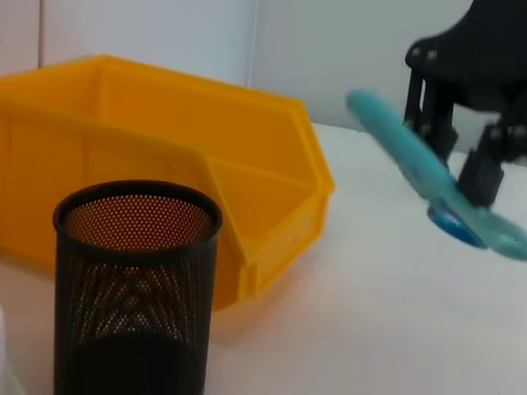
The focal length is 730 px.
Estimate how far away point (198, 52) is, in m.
0.79
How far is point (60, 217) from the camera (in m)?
0.36
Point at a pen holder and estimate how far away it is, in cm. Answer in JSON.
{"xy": [135, 299], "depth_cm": 34.1}
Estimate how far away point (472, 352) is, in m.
0.47
